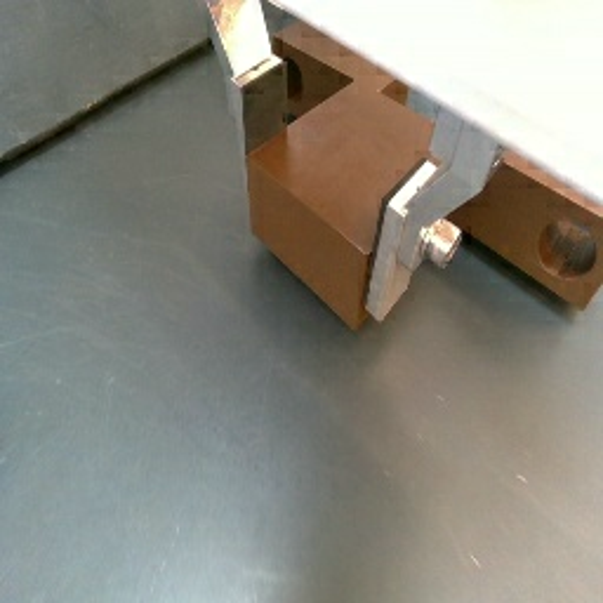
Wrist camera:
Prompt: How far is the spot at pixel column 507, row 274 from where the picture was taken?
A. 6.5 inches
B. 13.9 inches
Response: A

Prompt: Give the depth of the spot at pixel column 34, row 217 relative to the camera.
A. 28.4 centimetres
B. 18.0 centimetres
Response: B

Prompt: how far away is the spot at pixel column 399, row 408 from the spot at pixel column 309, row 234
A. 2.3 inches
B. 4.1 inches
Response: A

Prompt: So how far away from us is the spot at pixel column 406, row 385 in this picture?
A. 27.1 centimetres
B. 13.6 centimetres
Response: B

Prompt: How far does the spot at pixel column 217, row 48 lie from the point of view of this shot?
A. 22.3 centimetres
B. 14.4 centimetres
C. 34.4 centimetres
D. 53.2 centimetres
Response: B

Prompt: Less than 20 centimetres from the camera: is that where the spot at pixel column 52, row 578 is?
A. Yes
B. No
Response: A

